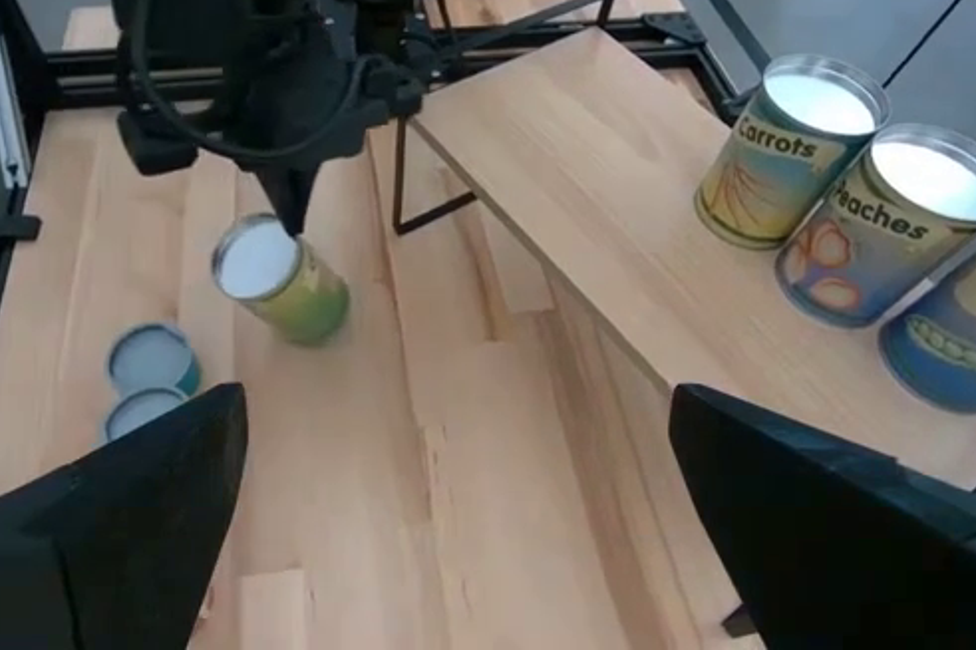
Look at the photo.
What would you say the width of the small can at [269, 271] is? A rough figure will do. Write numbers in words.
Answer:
six centimetres
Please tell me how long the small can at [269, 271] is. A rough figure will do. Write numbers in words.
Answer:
twelve centimetres
